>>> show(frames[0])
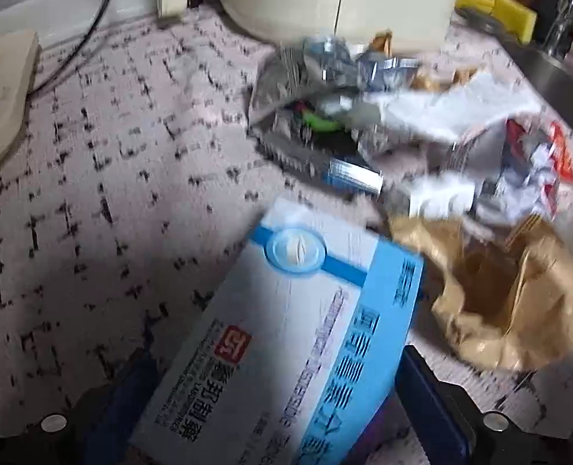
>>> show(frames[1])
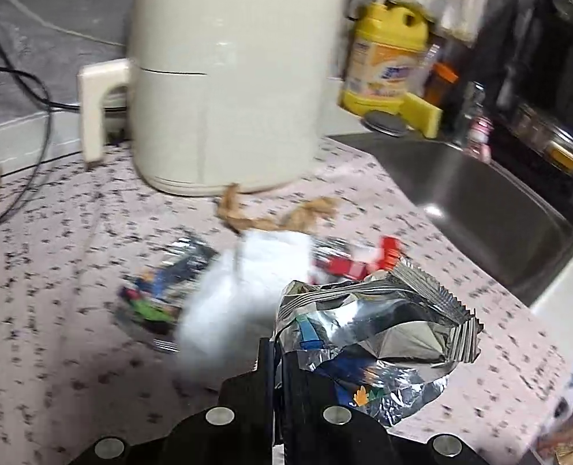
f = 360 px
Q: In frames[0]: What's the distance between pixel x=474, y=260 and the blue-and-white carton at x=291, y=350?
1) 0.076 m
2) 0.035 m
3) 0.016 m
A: 1) 0.076 m
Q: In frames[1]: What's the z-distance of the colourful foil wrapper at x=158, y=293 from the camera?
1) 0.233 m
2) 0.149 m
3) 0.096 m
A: 1) 0.233 m
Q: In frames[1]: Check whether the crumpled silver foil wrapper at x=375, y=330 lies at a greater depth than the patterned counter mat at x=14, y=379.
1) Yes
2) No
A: 2) No
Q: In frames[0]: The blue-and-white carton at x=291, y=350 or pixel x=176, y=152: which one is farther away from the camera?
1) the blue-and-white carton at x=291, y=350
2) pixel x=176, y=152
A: 2) pixel x=176, y=152
